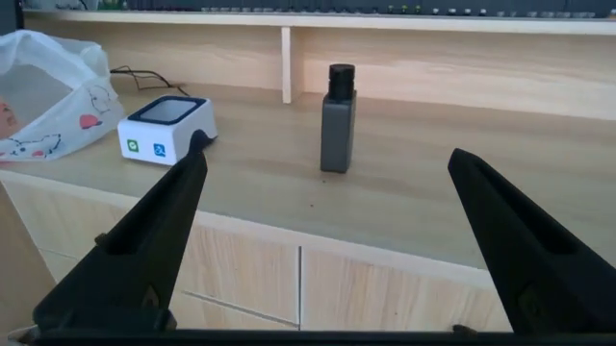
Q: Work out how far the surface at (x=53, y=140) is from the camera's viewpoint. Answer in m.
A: 0.451 m
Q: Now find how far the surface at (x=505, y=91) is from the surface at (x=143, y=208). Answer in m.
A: 0.686 m
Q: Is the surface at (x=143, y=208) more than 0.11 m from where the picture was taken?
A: nope
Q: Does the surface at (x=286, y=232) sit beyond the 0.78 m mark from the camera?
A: nope
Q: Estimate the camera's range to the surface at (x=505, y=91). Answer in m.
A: 0.599 m
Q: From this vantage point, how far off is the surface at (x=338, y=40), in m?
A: 0.642 m
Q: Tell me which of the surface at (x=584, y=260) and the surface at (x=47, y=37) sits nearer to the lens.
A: the surface at (x=584, y=260)
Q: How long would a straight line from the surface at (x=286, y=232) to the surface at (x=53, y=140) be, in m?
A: 0.386 m
